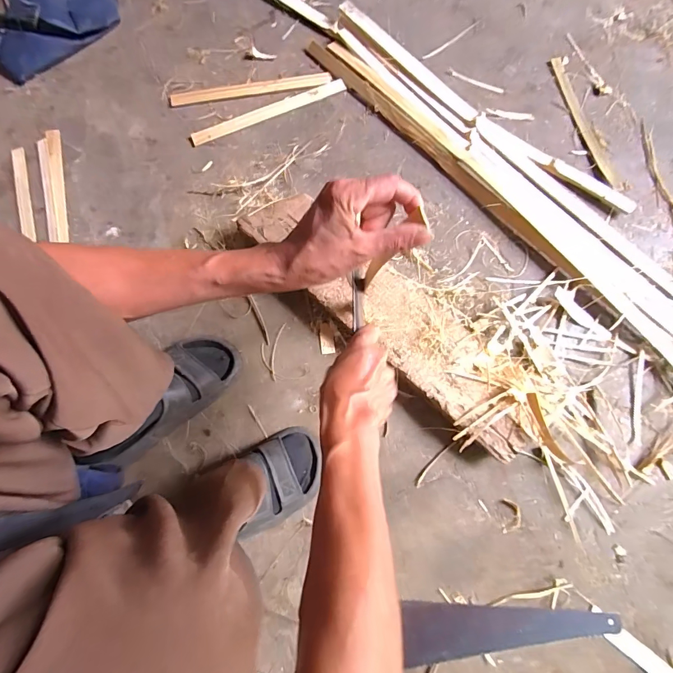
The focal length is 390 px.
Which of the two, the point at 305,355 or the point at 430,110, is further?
the point at 430,110

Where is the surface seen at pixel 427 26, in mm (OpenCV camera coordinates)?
(185, -630, 783)

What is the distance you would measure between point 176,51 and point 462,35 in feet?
1.866

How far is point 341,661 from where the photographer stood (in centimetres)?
20.0

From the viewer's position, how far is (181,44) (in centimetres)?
75.6

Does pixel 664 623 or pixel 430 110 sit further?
pixel 430 110

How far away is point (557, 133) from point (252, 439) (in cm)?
77.4

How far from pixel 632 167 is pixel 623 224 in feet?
0.401

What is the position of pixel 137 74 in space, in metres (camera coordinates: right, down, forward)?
(-0.379, -0.500, 0.737)

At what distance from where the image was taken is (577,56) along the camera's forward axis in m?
0.765

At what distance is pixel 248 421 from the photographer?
0.602 meters

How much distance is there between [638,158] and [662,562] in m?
0.687

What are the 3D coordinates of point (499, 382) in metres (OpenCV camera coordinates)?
(0.244, 0.069, 0.578)

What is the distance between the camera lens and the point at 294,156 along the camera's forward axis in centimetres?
69.9

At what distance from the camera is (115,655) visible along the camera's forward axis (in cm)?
11.6

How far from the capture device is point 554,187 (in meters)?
0.693

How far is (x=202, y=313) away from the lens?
63.6cm

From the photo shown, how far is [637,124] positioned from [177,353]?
3.080ft

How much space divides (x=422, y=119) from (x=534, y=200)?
0.249 metres

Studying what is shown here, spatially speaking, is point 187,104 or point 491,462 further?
point 187,104

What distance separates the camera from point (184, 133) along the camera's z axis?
0.719 metres
